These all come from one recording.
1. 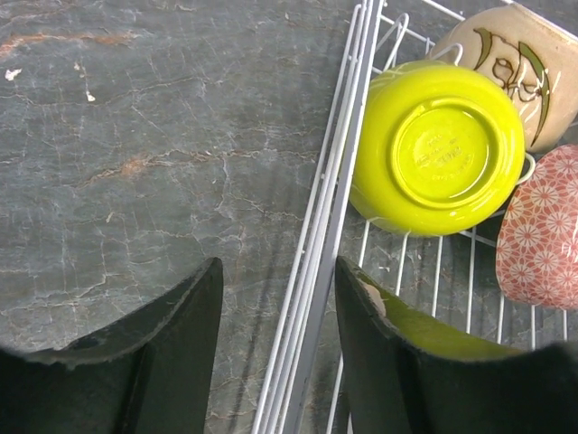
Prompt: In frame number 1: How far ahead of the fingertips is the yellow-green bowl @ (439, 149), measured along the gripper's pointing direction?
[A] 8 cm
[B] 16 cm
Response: A

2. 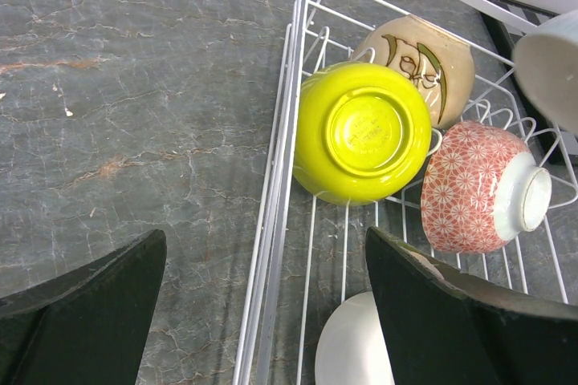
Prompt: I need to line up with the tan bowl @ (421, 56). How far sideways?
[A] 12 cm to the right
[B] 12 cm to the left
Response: A

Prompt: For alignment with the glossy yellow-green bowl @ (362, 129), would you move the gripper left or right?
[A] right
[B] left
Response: A

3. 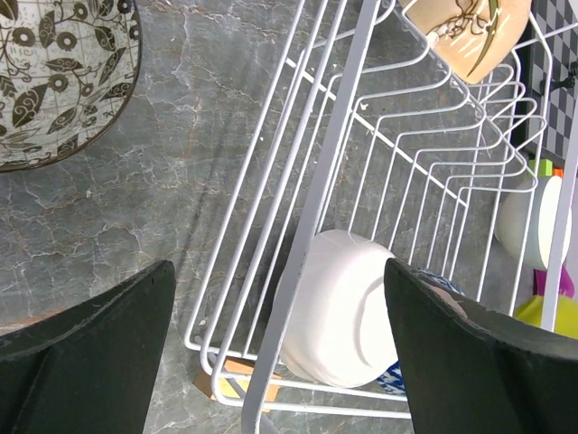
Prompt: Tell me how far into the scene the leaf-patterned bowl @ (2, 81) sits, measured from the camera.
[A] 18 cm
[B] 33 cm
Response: A

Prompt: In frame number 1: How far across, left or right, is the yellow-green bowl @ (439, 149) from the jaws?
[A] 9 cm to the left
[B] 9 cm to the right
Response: B

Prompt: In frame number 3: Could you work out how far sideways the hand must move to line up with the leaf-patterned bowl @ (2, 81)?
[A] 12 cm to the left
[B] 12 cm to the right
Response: A

